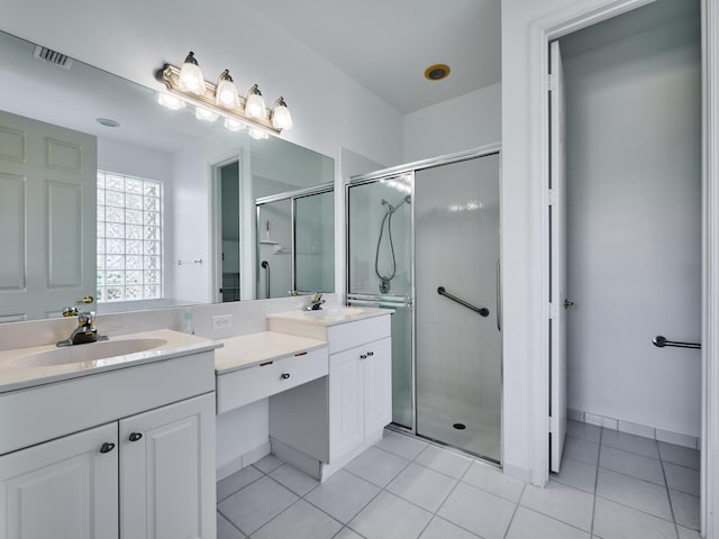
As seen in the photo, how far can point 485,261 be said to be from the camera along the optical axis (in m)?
2.17

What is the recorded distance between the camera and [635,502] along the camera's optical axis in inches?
63.3

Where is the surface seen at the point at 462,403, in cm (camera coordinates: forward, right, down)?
(233, 72, 95)

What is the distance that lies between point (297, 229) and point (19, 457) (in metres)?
1.70

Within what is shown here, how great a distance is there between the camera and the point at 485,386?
222 centimetres

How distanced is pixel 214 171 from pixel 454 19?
5.65 ft

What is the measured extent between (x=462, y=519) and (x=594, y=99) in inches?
111

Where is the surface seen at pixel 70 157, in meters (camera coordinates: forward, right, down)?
(1.34, -1.18, -0.45)

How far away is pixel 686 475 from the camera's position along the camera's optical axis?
1.81 m

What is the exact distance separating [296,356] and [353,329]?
440mm

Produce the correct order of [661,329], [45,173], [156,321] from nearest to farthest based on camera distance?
1. [45,173]
2. [156,321]
3. [661,329]

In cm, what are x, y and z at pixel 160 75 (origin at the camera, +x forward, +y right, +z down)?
(155, -94, -91)

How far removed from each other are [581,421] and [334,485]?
195 centimetres

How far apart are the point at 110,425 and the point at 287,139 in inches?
69.2

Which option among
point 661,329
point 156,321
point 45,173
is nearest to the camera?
point 45,173

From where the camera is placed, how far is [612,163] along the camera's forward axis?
2332 millimetres

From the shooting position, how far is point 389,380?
221cm

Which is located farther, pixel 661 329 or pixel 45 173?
pixel 661 329

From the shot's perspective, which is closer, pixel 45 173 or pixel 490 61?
pixel 45 173

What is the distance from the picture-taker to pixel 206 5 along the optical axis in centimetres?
171

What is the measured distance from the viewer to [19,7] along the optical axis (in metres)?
1.21

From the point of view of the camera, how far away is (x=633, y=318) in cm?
228

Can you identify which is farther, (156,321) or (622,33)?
(622,33)
